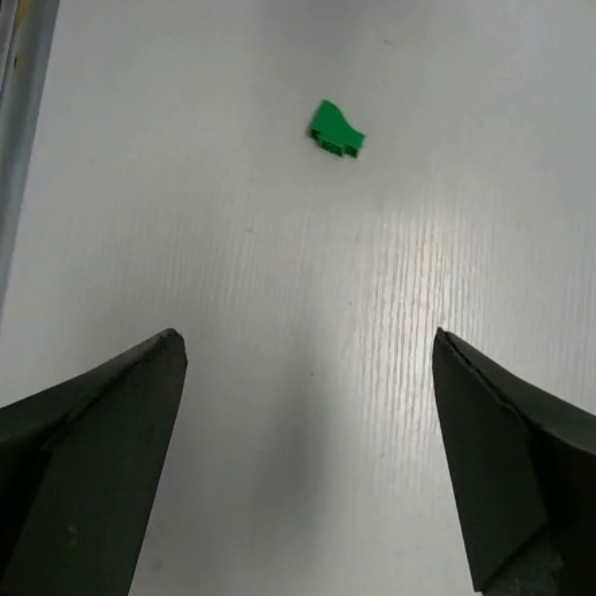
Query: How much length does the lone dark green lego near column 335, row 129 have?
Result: Around 3.5cm
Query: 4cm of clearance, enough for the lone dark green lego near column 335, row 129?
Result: Yep
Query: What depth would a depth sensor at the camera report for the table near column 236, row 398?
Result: Around 29.5cm
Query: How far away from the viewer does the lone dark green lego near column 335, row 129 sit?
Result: Around 30.1cm
